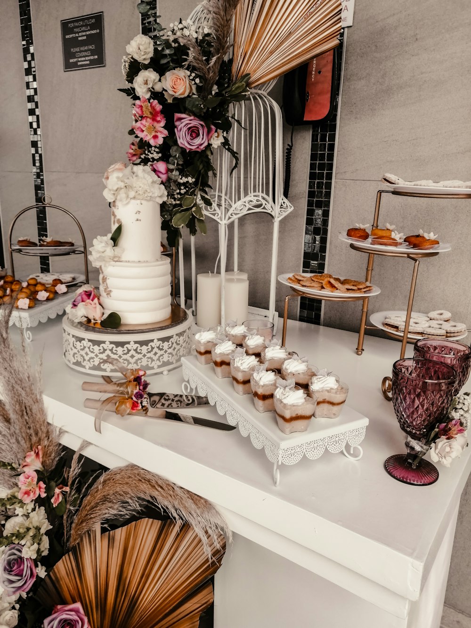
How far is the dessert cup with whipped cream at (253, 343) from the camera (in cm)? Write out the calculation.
Edges: (255, 333), (255, 356)
Physical span ≈ 4.9 cm
Apparent span = 356 - 333 = 23 px
Focal length ≈ 450 px
Distance = focal length * physical span / apparent span = 450 * 4.9 / 23 = 95.9 cm
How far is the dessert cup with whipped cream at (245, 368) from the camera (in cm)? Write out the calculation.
Edges: (244, 350), (235, 391)
Physical span ≈ 7.9 cm
Apparent span = sqrt((244 - 235)^2 + (391 - 350)^2) = 42 px
Distance = focal length * physical span / apparent span = 450 * 7.9 / 42 = 84.6 cm
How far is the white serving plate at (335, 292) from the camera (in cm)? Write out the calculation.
Edges: (277, 278), (378, 294)
Physical span ≈ 25.7 cm
Apparent span = sqrt((378 - 277)^2 + (294 - 278)^2) = 102 px
Distance = focal length * physical span / apparent span = 450 * 25.7 / 102 = 113.4 cm
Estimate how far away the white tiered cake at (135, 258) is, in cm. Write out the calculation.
Edges: (135, 200), (134, 325)
Physical span ≈ 31.1 cm
Apparent span = sqrt((135 - 134)^2 + (325 - 200)^2) = 125 px
Distance = focal length * physical span / apparent span = 450 * 31.1 / 125 = 112.0 cm
